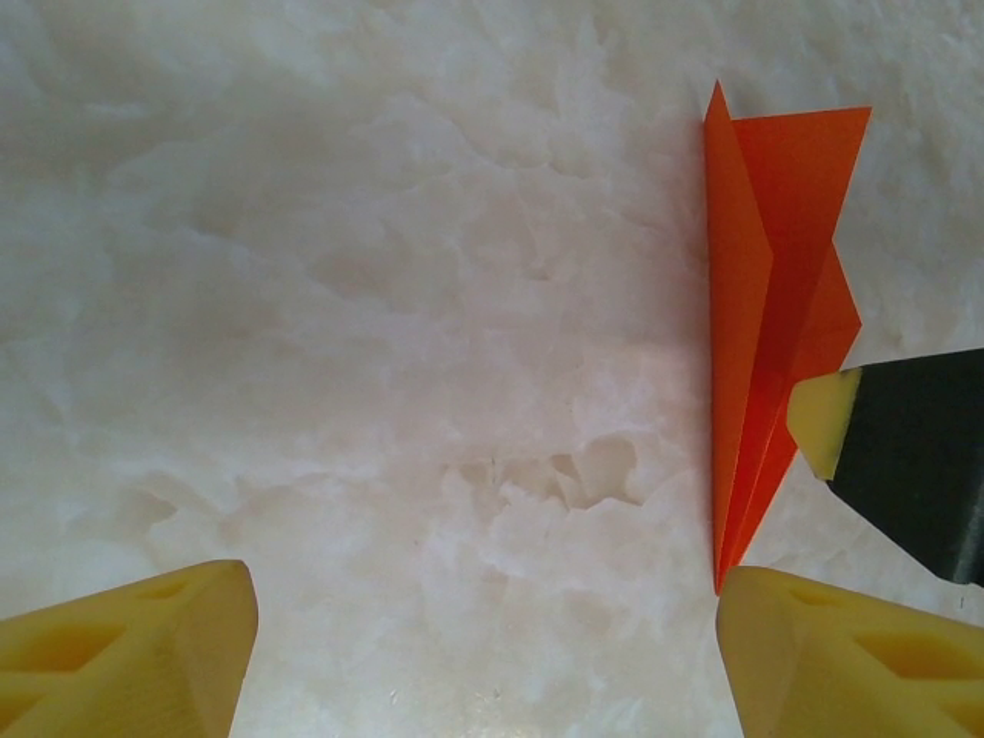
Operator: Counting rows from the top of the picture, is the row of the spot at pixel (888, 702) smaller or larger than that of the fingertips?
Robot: larger
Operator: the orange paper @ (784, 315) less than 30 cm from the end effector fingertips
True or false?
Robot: true
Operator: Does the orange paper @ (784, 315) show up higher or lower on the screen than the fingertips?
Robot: higher
